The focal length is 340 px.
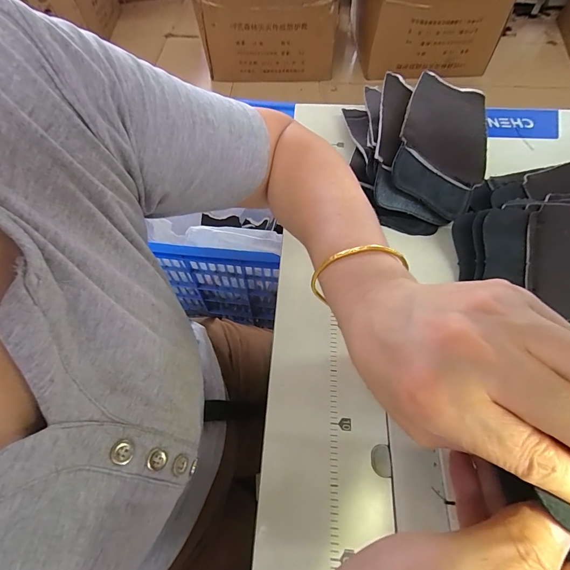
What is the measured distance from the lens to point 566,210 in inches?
13.37

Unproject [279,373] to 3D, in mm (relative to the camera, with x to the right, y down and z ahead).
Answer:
(-6, 90, 339)

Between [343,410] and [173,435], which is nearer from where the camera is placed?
[173,435]

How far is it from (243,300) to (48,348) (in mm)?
628

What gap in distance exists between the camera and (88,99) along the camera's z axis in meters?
0.182

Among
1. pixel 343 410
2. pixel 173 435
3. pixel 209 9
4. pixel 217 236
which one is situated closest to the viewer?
pixel 173 435

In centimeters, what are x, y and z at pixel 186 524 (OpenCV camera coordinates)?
(-9.9, 23.9, 33.5)

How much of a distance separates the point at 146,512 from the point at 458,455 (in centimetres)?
17.7

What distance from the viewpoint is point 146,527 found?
0.653 feet

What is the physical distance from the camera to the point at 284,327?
0.360 m

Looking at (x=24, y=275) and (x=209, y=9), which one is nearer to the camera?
(x=24, y=275)

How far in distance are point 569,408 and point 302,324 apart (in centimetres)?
25.9

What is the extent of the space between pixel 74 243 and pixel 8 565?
14.9cm

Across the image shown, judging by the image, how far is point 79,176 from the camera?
18.8 centimetres

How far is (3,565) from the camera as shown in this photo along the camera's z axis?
140 millimetres

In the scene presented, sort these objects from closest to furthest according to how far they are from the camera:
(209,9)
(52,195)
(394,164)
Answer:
(52,195) < (394,164) < (209,9)

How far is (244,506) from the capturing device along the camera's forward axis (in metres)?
0.460

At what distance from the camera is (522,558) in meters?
0.110

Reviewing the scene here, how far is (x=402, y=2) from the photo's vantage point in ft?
5.171

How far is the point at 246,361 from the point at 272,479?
0.191 metres

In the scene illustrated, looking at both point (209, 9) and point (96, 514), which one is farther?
point (209, 9)

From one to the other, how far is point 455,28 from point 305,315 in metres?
2.038

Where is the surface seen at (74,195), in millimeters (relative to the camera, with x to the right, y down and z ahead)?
(-118, -50, 188)
